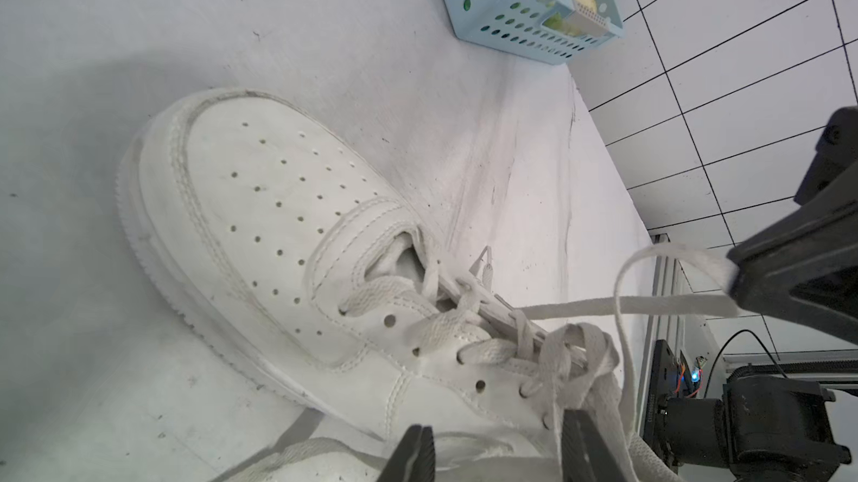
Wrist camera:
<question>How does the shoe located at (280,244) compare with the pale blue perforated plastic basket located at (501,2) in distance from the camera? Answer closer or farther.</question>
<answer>closer</answer>
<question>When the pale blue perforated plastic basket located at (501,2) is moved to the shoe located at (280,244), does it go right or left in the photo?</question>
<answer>left</answer>
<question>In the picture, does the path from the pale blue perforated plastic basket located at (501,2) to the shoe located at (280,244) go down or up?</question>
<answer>down</answer>
